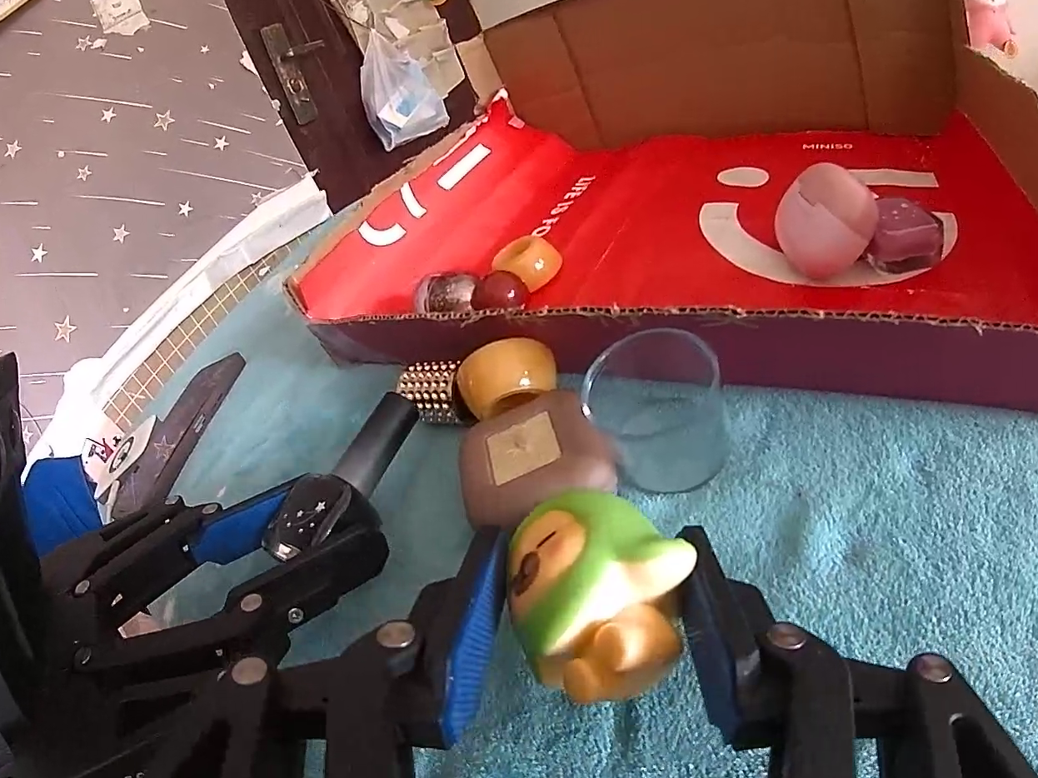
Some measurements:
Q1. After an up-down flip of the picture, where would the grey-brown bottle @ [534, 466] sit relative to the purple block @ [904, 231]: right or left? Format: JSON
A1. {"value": "left"}

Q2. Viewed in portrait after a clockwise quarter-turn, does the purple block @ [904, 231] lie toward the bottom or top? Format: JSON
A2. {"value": "bottom"}

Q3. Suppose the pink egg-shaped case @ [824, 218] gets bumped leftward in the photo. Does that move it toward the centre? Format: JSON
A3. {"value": "yes"}

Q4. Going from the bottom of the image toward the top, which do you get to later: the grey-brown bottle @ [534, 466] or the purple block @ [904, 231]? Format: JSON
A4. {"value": "the purple block"}

